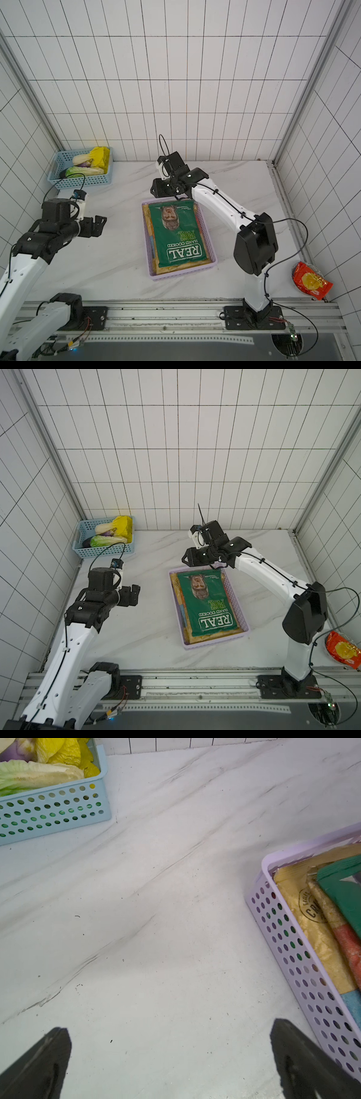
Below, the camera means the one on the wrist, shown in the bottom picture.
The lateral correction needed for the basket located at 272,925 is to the right.
